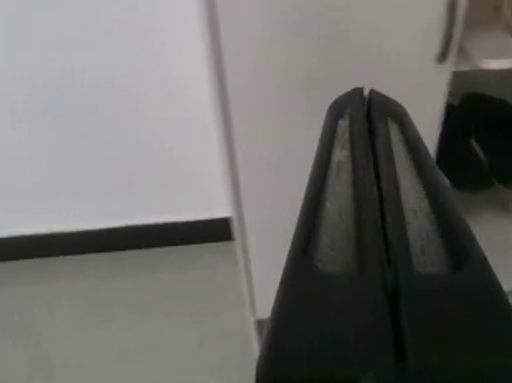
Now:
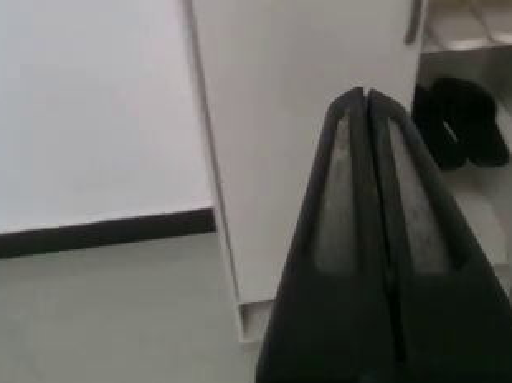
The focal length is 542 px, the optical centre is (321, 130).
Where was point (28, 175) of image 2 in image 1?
[50, 179]
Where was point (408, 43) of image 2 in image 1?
[440, 62]
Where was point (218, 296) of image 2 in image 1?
[234, 304]
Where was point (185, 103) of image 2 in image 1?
[208, 111]
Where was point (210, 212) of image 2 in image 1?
[228, 220]
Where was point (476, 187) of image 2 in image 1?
[504, 208]
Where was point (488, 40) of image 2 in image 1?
out of view
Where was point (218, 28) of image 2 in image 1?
[243, 43]
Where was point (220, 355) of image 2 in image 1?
[234, 369]
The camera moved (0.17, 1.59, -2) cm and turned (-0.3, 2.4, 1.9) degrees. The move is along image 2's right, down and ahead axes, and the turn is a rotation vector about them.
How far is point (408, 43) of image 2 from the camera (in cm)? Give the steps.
Same point in image 1: (440, 62)
Lens distortion: small
Without the rotation = (440, 62) rotated by (0.3, -2.4, -1.9) degrees = (414, 56)
Parallax in y = 56 − 43 = 13 px
Pixels from centre = 56 − 130 = -74 px
Depth = (focal length × move down − pixels from centre × move ahead) ÷ parallax = (542 × 1.59 − (-74) × (-2)) ÷ 13 = (861.78 − 148) ÷ 13 = 713.78 ÷ 13 = 54.9 cm
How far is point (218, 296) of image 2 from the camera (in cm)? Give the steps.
Same point in image 1: (234, 304)
Lens distortion: small
Without the rotation = (234, 304) rotated by (0.3, -2.4, -1.9) degrees = (217, 305)
Parallax in y = 305 − 296 = 9 px, too small to triangulate
Depth by eye ≈ 95.5 cm
